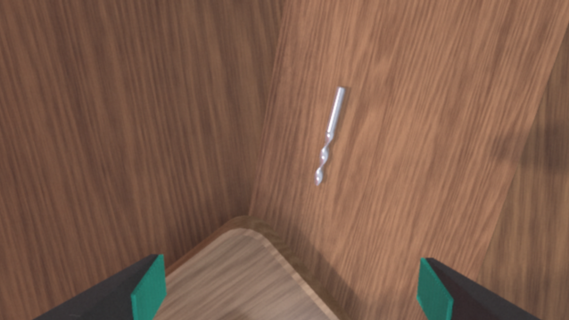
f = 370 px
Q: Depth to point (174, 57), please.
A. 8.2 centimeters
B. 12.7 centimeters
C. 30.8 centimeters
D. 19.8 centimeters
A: C.
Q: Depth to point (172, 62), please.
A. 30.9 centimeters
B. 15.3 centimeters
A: A.
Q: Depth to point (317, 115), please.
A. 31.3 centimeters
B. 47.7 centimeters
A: A.
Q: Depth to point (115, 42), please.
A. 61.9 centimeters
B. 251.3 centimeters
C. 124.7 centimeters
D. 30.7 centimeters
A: D.
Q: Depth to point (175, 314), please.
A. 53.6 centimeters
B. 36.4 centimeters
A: B.
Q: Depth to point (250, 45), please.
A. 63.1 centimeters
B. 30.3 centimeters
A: B.
